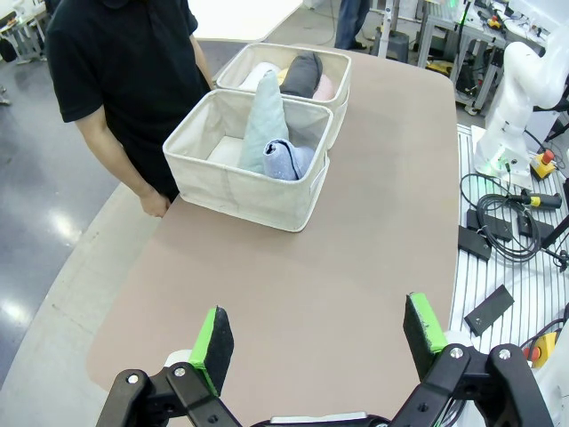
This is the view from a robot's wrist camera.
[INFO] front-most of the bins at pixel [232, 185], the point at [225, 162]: the bins at pixel [232, 185]
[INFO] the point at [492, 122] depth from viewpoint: 82.8 cm
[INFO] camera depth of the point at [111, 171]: 74.4 cm
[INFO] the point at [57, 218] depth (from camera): 173.5 cm
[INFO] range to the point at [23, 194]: 187.4 cm
